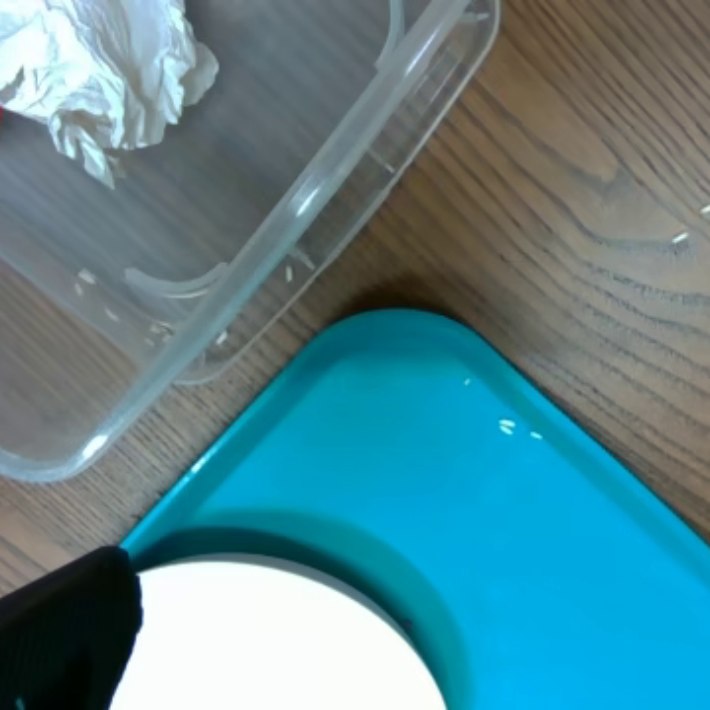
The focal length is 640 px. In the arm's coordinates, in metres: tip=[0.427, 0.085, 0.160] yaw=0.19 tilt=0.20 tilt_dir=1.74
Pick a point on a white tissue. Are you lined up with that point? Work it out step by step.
White tissue: at (99, 62)
Going straight down, the gripper lands at: (444, 339)
Error right in the picture ≈ -0.102 m
Error up in the picture ≈ 0.092 m
Picture right, in the arm's axes = (cos(yaw), sin(yaw)) = (cos(0.19), sin(0.19)) = (0.982, 0.189)
Picture up, in the arm's axes = (-sin(yaw), cos(yaw)) = (-0.189, 0.982)
Move = error right × picture right + error up × picture up = -0.102 × (0.982, 0.189) + 0.092 × (-0.189, 0.982) = (-0.118, 0.071) m
Goal = tip + move = (0.427, 0.085) + (-0.118, 0.071) = (0.309, 0.156) m
Length of the move = √((-0.118)² + 0.071²) = 0.138 m
Lined up (within 0.02 m)? 0.138 ≥ 0.02, so no
